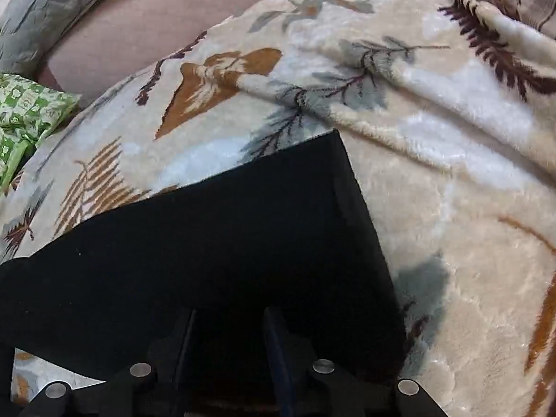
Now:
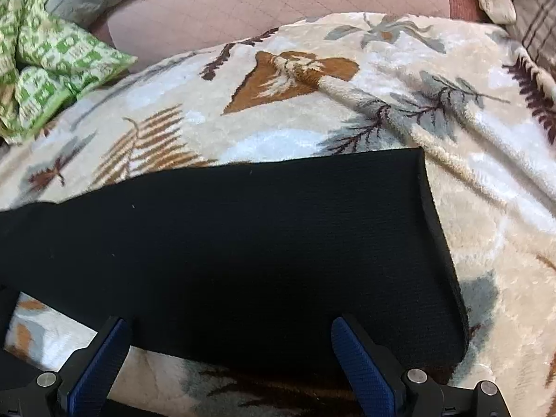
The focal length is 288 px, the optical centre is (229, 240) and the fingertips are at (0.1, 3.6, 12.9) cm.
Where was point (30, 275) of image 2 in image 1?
[17, 327]
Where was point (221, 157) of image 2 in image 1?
[154, 185]
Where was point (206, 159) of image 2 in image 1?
[141, 190]
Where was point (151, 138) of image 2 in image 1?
[97, 178]
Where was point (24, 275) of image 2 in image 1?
[13, 327]
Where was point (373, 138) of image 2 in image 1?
[295, 129]
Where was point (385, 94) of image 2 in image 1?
[307, 75]
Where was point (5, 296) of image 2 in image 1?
[5, 352]
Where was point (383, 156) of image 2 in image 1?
[295, 151]
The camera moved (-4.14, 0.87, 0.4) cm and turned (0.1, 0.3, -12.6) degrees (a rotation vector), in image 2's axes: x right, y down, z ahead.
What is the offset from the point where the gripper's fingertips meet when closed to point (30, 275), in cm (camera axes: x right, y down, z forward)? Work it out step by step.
In image 1: (17, 327)
Lens distortion: too large to triangulate
Estimated depth ~ 18.4 cm
Right of the camera ~ -15.5 cm
Down from the camera ~ 2.7 cm
From the fingertips = (right, down, depth) - fingertips = (-15.5, 2.7, 18.4) - (0.1, 3.6, 12.9) = (-15.6, -0.9, 5.5) cm
Would the fingertips close on that exact spot? no
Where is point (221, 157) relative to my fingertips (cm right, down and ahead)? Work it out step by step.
In image 1: (154, 185)
Lens distortion: small
Without the rotation = (154, 185) rotated by (-0.1, -0.3, 12.6) degrees = (166, 170)
Shift in x = 166 - 221 = -55 px
Pixels from centre = 166 - 229 = -63 px
Depth = (focal length * move right - pixels from centre * move ahead) / shift = (288 * (-4.14) - (-63) * 0.4) / (-55) = (-1192.32 - (-25.2)) / (-55) = -1167.12 / (-55) = 21.2 cm
Right of the camera ~ -0.6 cm
Down from the camera ~ -6.3 cm
From the fingertips = (right, down, depth) - fingertips = (-0.6, -6.3, 21.2) - (0.1, 3.6, 12.9) = (-0.7, -9.9, 8.3) cm
Would the fingertips close on that exact spot? no
